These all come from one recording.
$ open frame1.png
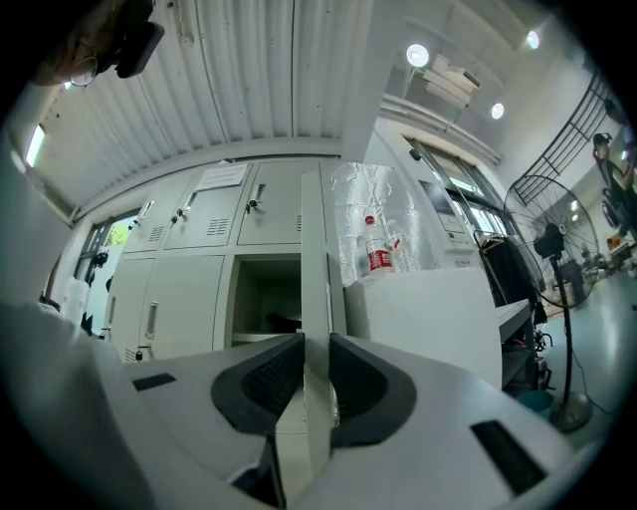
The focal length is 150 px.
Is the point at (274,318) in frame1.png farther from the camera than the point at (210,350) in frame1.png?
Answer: Yes
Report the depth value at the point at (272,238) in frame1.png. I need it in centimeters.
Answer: 42.3
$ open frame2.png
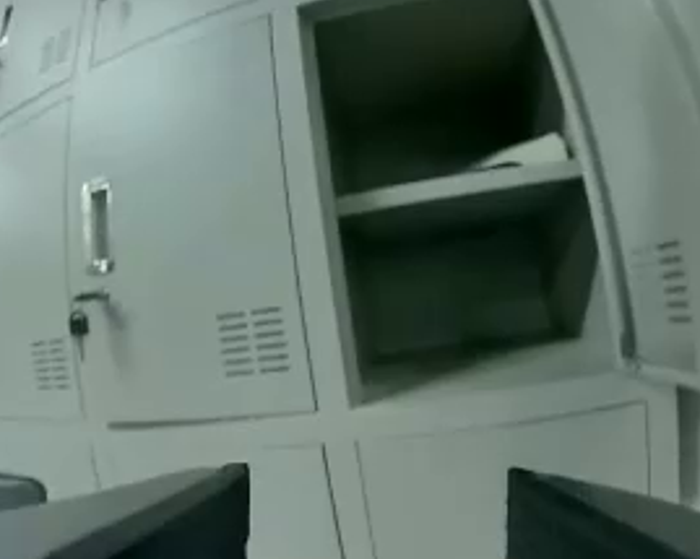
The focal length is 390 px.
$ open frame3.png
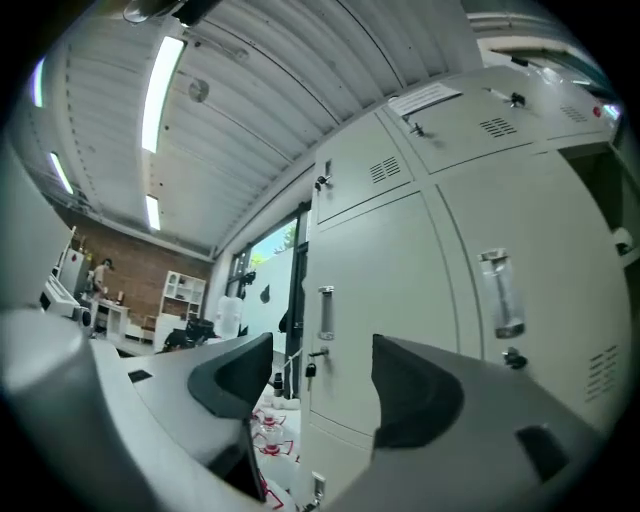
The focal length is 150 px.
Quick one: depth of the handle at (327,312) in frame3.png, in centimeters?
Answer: 28.9
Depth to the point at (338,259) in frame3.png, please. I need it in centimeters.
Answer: 31.2
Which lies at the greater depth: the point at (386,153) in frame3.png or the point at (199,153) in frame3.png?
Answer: point at (199,153) in frame3.png
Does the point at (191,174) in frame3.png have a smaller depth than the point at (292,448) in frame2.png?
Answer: No
